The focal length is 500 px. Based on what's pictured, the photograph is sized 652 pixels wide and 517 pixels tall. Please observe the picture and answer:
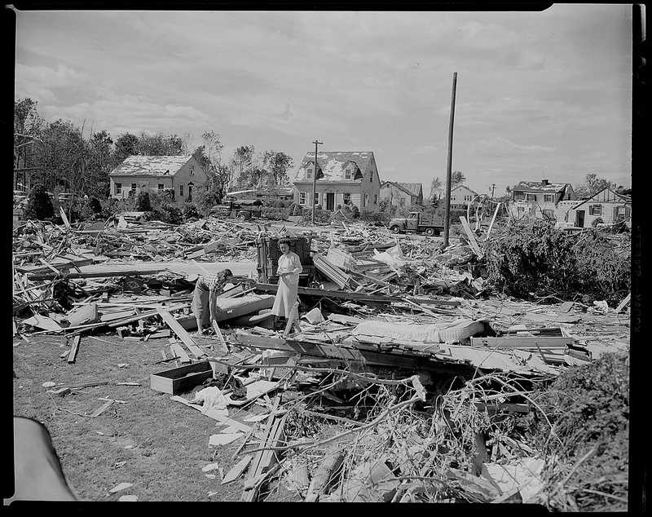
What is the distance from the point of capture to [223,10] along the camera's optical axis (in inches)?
160

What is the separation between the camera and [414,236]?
3441cm

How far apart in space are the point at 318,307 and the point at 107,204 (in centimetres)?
3353

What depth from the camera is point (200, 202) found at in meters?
44.6

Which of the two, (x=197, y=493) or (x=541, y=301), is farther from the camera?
(x=541, y=301)

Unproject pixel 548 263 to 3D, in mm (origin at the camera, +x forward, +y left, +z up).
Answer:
(15672, -6919, -164)

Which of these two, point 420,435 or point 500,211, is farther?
point 500,211

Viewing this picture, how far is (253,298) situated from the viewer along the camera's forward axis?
12234mm

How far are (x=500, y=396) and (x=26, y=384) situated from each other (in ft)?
22.9

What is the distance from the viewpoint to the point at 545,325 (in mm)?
10734

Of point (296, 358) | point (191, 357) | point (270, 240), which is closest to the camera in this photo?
point (296, 358)

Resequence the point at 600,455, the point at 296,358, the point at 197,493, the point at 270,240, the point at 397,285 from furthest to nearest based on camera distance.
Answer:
the point at 397,285, the point at 270,240, the point at 296,358, the point at 197,493, the point at 600,455

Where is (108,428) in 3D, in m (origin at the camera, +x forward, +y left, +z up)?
(6.45, 2.77, -2.17)

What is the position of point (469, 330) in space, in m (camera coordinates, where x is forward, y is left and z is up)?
(7.92, -2.26, -1.13)

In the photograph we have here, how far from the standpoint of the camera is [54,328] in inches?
416

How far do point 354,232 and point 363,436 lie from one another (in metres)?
26.4

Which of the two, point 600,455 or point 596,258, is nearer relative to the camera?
point 600,455

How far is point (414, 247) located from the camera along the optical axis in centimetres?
2494

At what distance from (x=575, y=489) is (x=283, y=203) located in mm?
44377

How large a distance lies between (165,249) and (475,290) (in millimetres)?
15158

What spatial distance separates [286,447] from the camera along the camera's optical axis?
5000 mm

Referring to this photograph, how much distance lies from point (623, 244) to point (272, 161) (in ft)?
188

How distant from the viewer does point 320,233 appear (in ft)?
106
